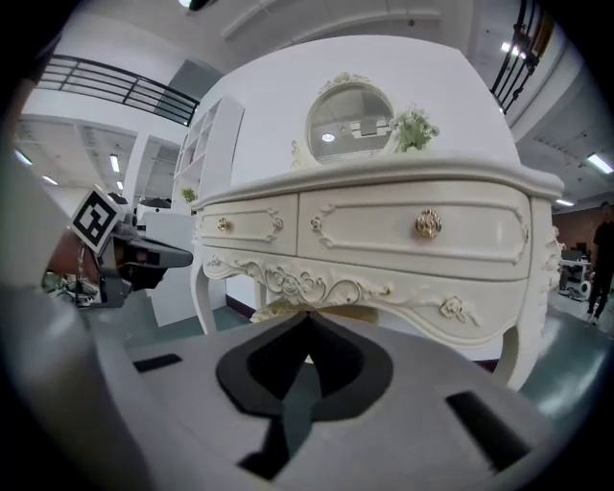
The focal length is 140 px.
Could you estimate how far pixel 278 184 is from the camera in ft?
0.86

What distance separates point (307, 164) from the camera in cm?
67.4

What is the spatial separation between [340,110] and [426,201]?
81.3 cm

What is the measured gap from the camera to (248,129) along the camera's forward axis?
3.190 ft

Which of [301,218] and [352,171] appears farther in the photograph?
[301,218]

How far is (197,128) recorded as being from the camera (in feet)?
3.76

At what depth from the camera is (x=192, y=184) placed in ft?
4.21

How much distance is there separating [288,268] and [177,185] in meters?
1.81

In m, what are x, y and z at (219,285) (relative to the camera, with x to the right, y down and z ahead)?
(-0.749, 0.365, 1.073)

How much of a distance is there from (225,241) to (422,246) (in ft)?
1.32

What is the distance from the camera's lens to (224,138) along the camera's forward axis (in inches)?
37.29

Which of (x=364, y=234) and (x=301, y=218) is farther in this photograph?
(x=301, y=218)

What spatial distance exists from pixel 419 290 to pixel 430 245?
0.06 meters

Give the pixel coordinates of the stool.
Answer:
(287, 310)

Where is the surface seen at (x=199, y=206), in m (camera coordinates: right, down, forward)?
(-0.378, -0.121, 0.423)

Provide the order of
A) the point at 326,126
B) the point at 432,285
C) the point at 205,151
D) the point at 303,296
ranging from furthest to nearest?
the point at 205,151, the point at 326,126, the point at 303,296, the point at 432,285

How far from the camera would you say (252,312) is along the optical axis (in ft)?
3.13

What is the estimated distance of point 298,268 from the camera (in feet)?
0.83
